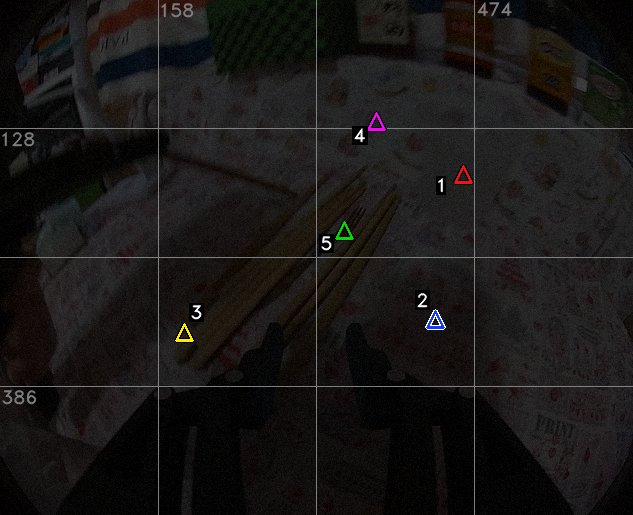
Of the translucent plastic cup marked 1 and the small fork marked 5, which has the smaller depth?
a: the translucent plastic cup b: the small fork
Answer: a
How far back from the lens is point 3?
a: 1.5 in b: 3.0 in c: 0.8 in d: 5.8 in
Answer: d
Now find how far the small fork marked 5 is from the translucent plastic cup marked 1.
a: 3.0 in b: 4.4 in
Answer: b
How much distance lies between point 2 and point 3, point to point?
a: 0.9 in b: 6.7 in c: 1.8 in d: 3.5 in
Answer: b
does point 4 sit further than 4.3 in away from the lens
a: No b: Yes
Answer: b
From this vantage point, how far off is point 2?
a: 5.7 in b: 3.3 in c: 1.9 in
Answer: a
